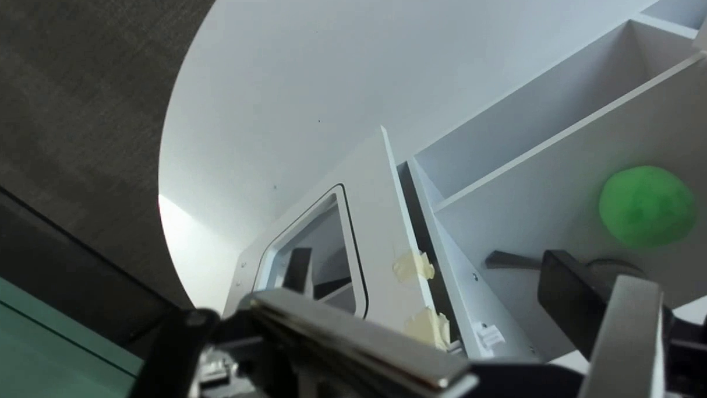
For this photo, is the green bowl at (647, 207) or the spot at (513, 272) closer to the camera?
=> the green bowl at (647, 207)
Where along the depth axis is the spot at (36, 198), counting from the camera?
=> 1.44 m
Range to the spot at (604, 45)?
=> 0.41 m
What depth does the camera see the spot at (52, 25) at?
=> 1.15 m
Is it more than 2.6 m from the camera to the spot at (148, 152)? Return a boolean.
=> false
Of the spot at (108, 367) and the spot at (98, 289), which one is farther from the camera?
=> the spot at (98, 289)
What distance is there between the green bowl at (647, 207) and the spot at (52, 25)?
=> 1.40 m
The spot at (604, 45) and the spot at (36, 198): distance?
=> 1.68 m
